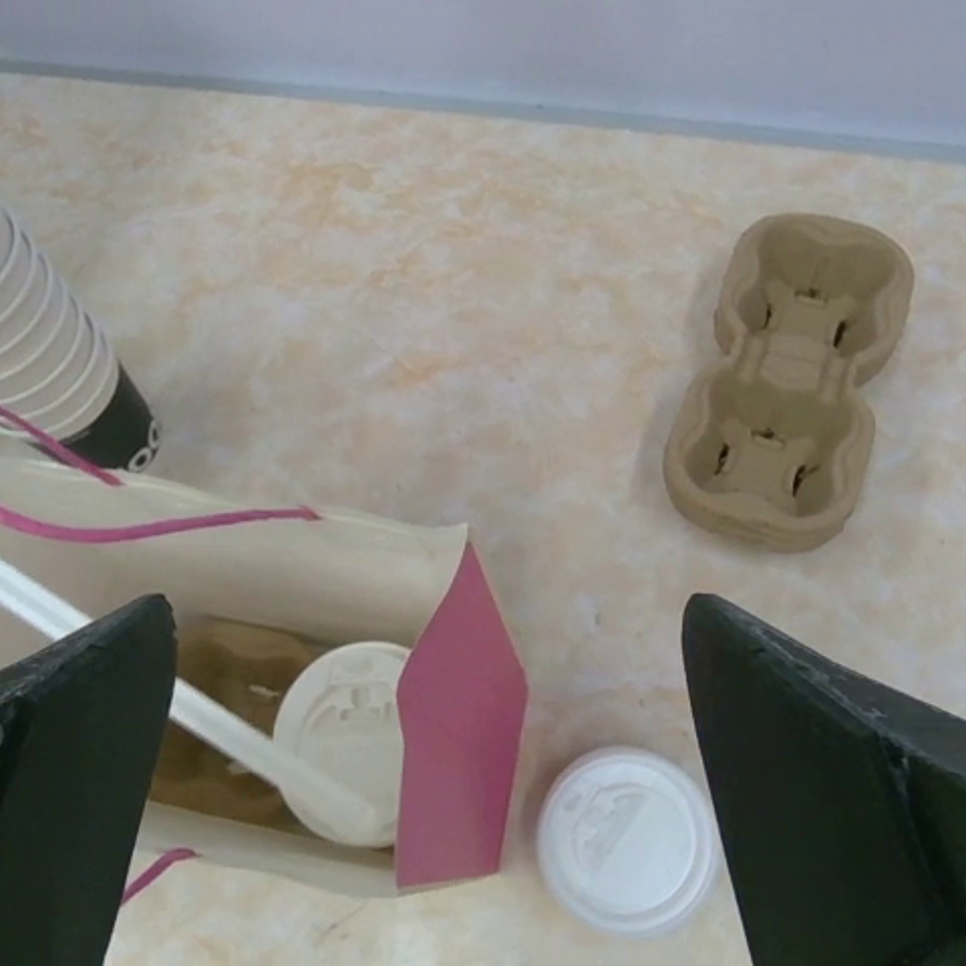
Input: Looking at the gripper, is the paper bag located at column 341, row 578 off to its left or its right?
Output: Easy: left.
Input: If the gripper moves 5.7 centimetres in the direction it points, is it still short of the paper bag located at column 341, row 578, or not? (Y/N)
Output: Y
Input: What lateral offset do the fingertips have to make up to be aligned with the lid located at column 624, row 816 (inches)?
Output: Roughly 3.7 inches right for the lid located at column 624, row 816.
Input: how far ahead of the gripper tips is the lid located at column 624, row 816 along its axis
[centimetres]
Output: 8.1 centimetres more.
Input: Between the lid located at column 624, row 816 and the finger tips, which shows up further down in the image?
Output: In the image, the lid located at column 624, row 816 appears further down.
